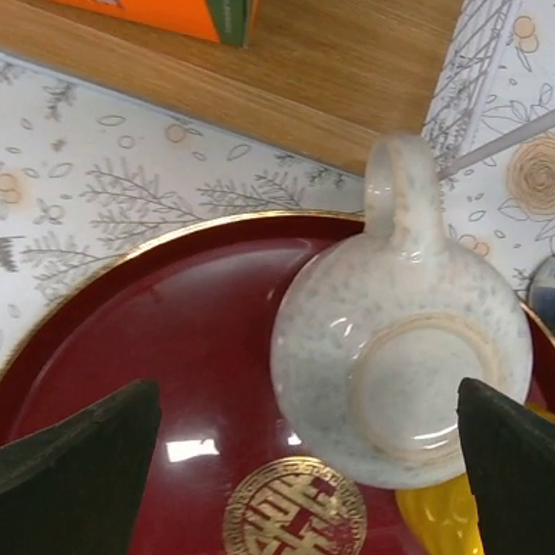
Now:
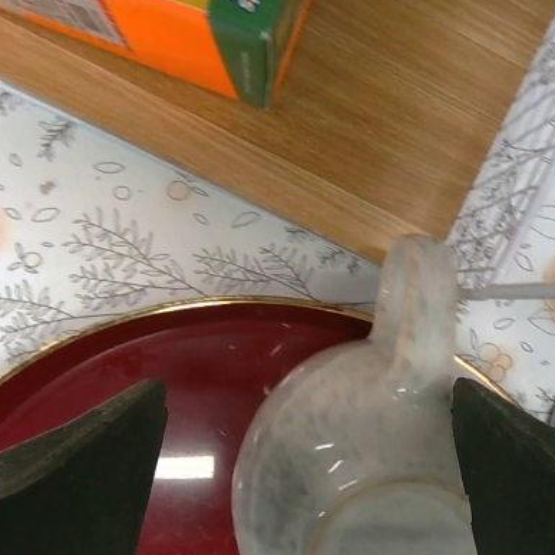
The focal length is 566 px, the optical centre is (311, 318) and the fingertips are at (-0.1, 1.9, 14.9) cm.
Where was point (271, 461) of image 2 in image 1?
[306, 328]
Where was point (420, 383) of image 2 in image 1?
[420, 243]
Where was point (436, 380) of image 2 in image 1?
[432, 240]
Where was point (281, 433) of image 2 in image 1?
[310, 305]
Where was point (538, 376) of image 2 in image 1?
[513, 258]
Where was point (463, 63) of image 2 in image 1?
out of view
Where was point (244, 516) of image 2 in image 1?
[288, 383]
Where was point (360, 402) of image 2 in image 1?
[372, 267]
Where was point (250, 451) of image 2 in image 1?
[284, 328]
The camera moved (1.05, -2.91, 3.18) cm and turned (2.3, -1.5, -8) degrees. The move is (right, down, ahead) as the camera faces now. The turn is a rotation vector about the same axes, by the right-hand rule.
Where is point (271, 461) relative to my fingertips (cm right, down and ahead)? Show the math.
Match in image 1: (306, 328)
Lens distortion: small
With the camera's turn undone = (306, 328) rotated by (-2.3, 1.5, 8) degrees = (318, 351)
Shift in y = 351 - 461 = -110 px
Pixels from centre = 351 - 318 = 33 px
Depth = (focal length × move down - pixels from centre × move ahead) / shift = (566 × (-2.91) - 33 × 3.18) / (-110) = (-1647.06 - 104.94) / (-110) = -1752 / (-110) = 15.9 cm
Right of the camera = (x - centre x) × depth / focal length = (271 - 311) × 15.9 / 566 = -1.1 cm
Down from the camera = (y - centre y) × depth / focal length = (461 - 318) × 15.9 / 566 = 4.0 cm
Offset = (right, down, depth) - fingertips = (-1.1, 4.0, 15.9) - (-0.1, 1.9, 14.9) = (-1.0, 2.1, 1.0) cm
Would the fingertips close on that exact spot? no
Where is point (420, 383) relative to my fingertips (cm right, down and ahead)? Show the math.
Match in image 1: (420, 243)
Lens distortion: small
With the camera's turn undone = (420, 243) rotated by (-2.3, 1.5, 8) degrees = (443, 283)
Shift in y = 283 - 383 = -100 px
Pixels from centre = 283 - 318 = -35 px
Depth = (focal length × move down - pixels from centre × move ahead) / shift = (566 × (-2.91) - (-35) × 3.18) / (-100) = (-1647.06 - (-111.3)) / (-100) = -1535.76 / (-100) = 15.4 cm
Right of the camera = (x - centre x) × depth / focal length = (420 - 311) × 15.4 / 566 = 3.0 cm
Down from the camera = (y - centre y) × depth / focal length = (383 - 318) × 15.4 / 566 = 1.8 cm
Offset = (right, down, depth) - fingertips = (3.0, 1.8, 15.4) - (-0.1, 1.9, 14.9) = (3.1, -0.1, 0.5) cm
Would the fingertips close on that exact spot? maybe
